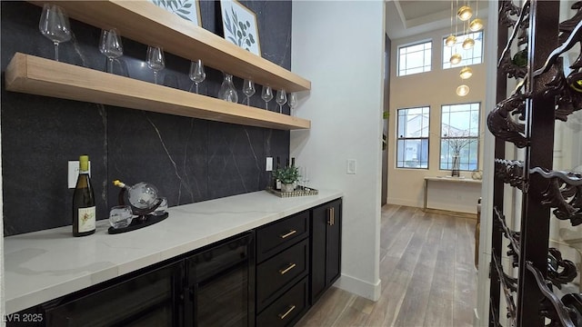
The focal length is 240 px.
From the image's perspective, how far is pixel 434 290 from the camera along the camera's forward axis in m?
2.32

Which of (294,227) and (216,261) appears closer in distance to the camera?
(216,261)

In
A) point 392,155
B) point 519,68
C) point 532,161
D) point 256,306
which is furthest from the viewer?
point 392,155

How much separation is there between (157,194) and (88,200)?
340 mm

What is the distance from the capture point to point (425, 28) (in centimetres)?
580

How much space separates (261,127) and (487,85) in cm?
177

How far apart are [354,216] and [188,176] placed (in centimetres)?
148

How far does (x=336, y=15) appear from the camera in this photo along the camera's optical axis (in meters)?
2.36

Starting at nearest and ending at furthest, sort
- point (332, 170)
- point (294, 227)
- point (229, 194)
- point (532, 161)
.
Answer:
point (532, 161)
point (294, 227)
point (229, 194)
point (332, 170)

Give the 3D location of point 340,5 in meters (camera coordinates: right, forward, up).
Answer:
(0.47, 2.33, 1.50)

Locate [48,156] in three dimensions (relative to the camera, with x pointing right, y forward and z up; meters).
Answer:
(-1.13, 1.14, 0.03)

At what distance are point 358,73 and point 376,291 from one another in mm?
1974

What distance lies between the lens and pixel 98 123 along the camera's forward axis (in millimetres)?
1302

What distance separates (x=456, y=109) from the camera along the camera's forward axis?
5.62 m

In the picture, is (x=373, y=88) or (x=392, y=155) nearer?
(x=373, y=88)

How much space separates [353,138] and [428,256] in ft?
6.52

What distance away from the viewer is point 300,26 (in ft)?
8.57

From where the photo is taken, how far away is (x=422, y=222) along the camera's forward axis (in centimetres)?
471

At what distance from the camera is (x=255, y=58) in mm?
1785

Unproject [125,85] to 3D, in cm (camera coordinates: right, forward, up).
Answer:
(-75, 111, 35)

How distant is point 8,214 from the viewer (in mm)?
1037

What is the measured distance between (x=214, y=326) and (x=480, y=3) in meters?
6.94

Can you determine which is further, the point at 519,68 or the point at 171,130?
the point at 171,130
